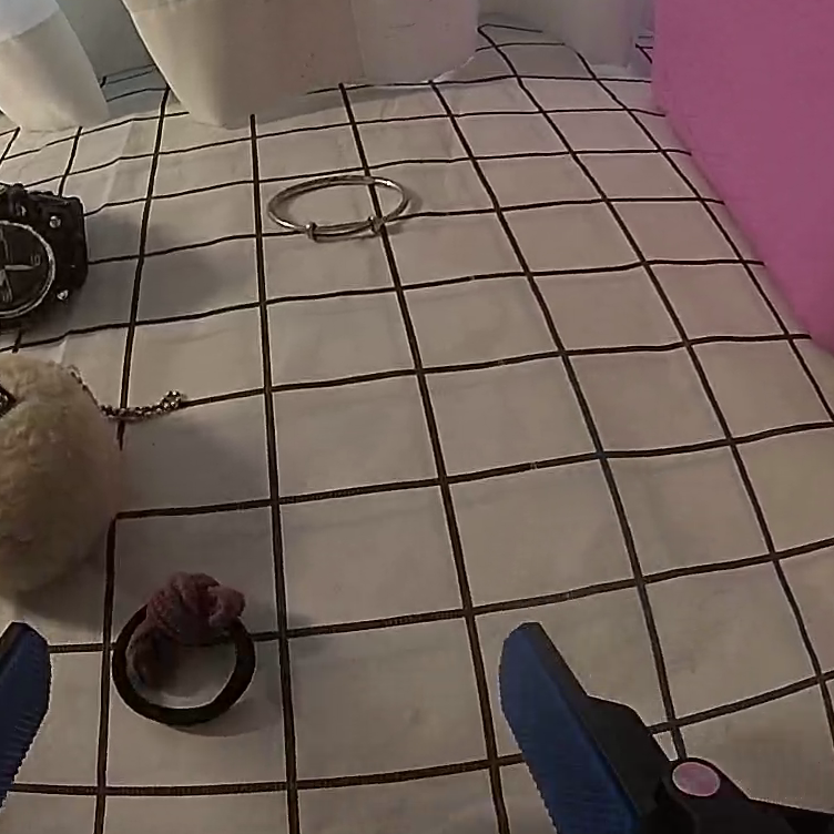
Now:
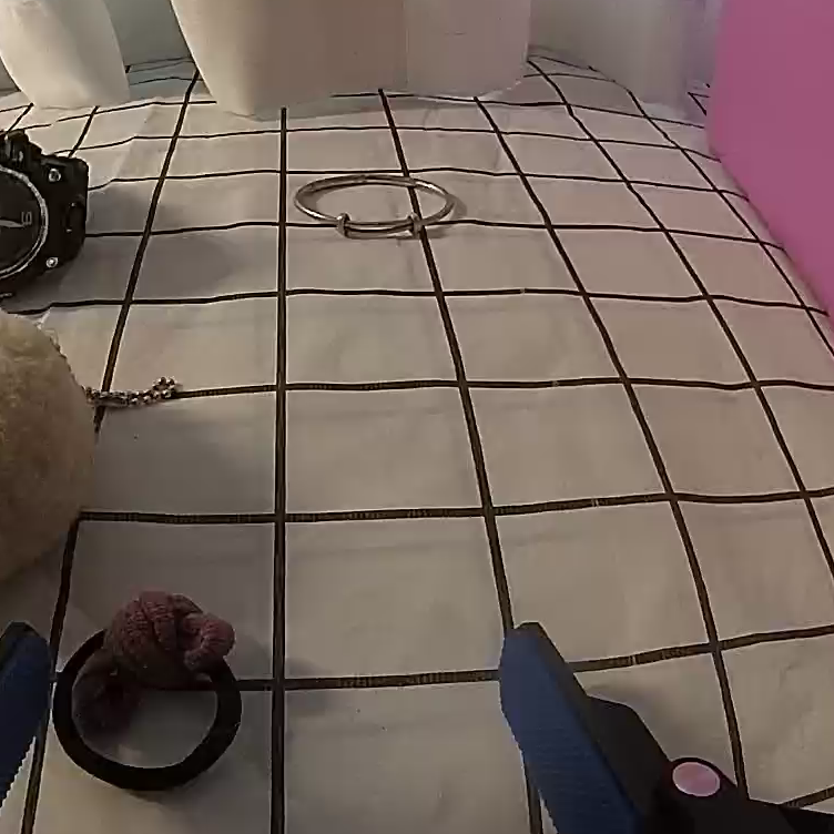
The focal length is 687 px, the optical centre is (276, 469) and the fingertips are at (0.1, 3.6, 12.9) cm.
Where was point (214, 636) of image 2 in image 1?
[228, 603]
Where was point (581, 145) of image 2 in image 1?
[530, 119]
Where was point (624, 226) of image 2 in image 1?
[568, 201]
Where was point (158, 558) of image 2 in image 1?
[181, 544]
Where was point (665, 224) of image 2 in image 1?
[607, 193]
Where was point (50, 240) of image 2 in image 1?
[58, 277]
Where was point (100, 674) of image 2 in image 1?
[146, 640]
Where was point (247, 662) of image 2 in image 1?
[258, 619]
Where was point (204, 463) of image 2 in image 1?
[211, 460]
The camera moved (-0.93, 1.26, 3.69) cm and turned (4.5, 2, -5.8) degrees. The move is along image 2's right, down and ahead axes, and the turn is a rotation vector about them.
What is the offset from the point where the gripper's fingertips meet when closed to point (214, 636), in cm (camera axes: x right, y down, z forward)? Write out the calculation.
Same point in image 1: (228, 603)
Lens distortion: too large to triangulate
Estimated depth ≈ 12.0 cm
Right of the camera = (x − centre x) × depth / focal length = (214 − 276) × 12.0 / 687 = -1.1 cm
Down from the camera = (y − centre y) × depth / focal length = (636 − 469) × 12.0 / 687 = 2.9 cm
Offset = (right, down, depth) − fingertips = (-1.1, 2.9, 12.0) − (0.1, 3.6, 12.9) = (-1.2, -0.7, -0.9) cm
Is that point where the fingertips would close? yes
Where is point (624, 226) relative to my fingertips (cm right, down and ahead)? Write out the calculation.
Same point in image 1: (568, 201)
Lens distortion: too large to triangulate
Estimated depth ≈ 21.5 cm
Right of the camera ≈ 12.7 cm
Down from the camera ≈ -8.8 cm
Offset = (right, down, depth) − fingertips = (12.7, -8.8, 21.5) − (0.1, 3.6, 12.9) = (12.6, -12.4, 8.6) cm
Is that point where the fingertips would close? no
